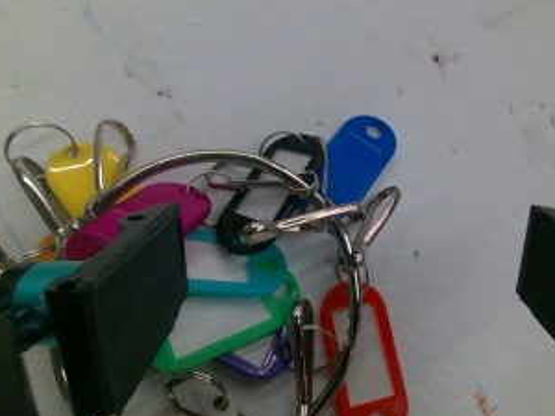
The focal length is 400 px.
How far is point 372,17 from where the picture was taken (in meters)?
0.171

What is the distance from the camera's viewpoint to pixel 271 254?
12.4cm

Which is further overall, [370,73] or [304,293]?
[370,73]

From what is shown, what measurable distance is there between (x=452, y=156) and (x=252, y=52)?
0.088m

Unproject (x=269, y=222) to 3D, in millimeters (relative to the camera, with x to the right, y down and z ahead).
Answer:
(-2, 4, 113)

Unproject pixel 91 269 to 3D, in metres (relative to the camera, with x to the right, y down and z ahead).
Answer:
(-0.029, 0.009, 0.065)

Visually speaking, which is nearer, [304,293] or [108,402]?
[108,402]

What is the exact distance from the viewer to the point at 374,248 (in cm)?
13.5

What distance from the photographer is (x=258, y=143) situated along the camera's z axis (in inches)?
5.60

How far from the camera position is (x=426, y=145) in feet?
0.499

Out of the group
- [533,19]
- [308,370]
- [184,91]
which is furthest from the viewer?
[533,19]

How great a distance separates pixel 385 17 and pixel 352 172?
0.083 metres

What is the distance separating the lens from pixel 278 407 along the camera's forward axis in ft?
0.374

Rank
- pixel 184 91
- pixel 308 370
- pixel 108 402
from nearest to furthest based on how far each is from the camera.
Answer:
pixel 108 402 < pixel 308 370 < pixel 184 91

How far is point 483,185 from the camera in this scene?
150 mm

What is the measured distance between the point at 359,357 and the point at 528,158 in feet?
0.358

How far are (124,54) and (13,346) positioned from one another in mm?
120

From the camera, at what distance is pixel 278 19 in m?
0.163

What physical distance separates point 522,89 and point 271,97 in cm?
11.4

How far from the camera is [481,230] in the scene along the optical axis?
0.143 meters

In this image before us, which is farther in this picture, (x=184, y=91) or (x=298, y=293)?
(x=184, y=91)

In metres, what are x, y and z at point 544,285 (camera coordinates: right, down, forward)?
(0.057, 0.017, 0.081)

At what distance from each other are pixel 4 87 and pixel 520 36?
8.42 inches
